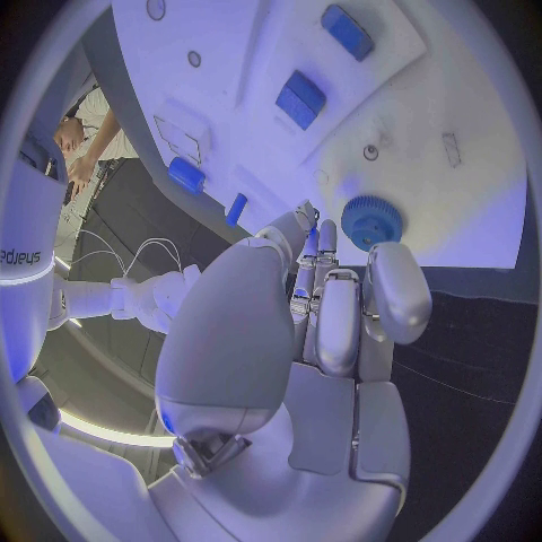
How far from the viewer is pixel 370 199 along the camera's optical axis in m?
0.109

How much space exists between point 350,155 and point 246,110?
8.6 centimetres

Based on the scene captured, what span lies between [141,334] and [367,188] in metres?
1.603

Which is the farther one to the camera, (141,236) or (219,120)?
(141,236)

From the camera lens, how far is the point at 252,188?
18.0 centimetres

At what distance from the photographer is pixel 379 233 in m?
0.113

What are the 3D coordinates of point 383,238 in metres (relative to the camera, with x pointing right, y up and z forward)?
(0.096, 0.024, 0.115)

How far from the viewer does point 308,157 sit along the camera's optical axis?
113mm

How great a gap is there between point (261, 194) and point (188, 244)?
45.29 inches

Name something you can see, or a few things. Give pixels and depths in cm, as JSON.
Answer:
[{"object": "small blue toothed gear", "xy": [370, 221], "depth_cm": 11.5}]

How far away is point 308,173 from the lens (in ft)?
0.422

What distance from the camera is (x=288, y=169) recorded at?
136 millimetres

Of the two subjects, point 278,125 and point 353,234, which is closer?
point 278,125

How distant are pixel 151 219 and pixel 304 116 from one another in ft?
4.600

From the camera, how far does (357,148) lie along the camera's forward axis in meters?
0.084

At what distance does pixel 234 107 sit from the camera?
95 mm

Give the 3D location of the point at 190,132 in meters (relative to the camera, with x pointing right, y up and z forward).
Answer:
(-0.089, 0.118, 0.123)

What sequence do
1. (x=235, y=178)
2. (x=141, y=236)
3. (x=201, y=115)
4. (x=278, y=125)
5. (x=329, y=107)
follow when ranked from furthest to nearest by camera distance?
(x=141, y=236) → (x=235, y=178) → (x=201, y=115) → (x=278, y=125) → (x=329, y=107)
